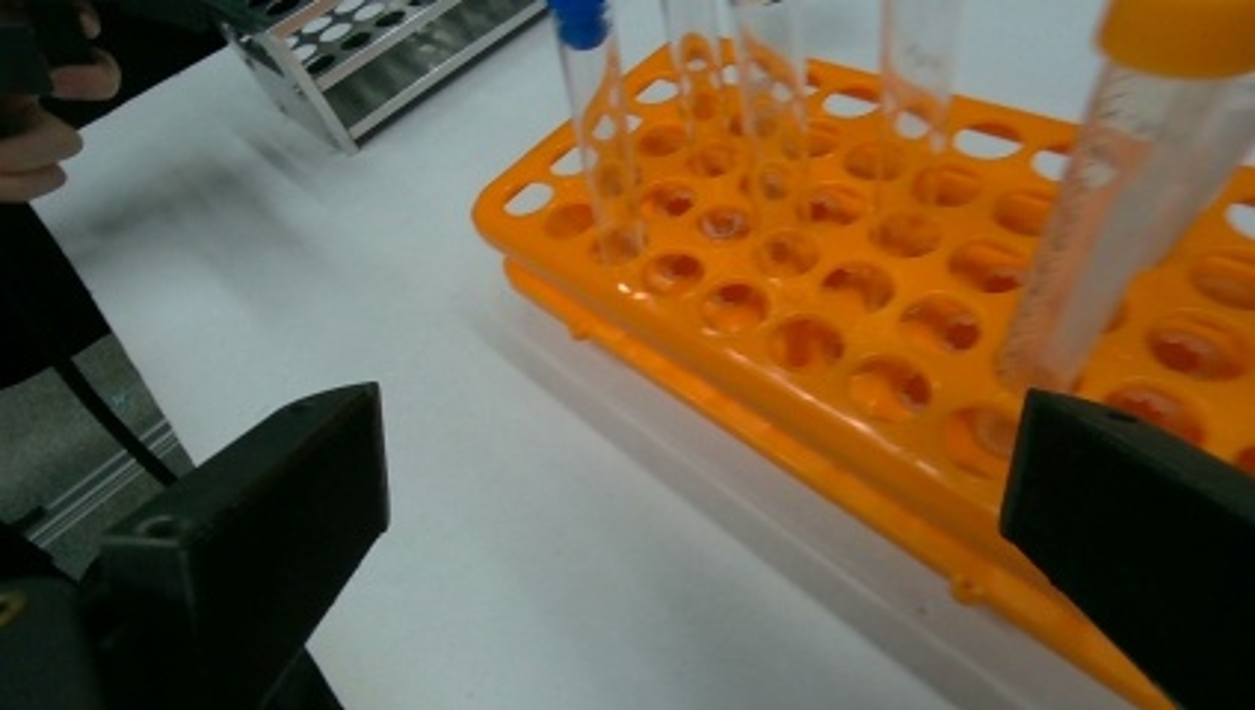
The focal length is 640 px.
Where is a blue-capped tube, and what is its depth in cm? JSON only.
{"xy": [617, 158], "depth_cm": 17.0}
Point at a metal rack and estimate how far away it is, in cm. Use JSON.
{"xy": [347, 57], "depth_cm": 33.3}
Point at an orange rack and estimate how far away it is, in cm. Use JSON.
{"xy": [818, 332], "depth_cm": 16.2}
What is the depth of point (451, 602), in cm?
19.1
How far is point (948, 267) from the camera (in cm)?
16.2
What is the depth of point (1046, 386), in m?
0.136
